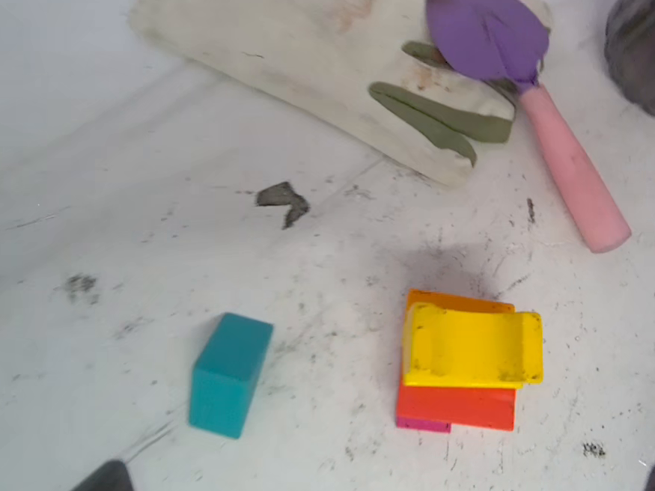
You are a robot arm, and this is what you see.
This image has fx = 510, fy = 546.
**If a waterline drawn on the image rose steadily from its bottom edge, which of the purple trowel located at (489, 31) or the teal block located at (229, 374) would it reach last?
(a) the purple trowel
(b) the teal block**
a

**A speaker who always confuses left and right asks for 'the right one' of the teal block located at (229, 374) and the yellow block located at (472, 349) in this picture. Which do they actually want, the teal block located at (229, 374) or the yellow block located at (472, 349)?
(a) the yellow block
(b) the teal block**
b

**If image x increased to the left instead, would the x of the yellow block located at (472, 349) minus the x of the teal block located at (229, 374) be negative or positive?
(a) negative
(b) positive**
a

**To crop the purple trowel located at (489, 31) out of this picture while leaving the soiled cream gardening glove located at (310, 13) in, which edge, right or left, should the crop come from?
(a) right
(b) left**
a

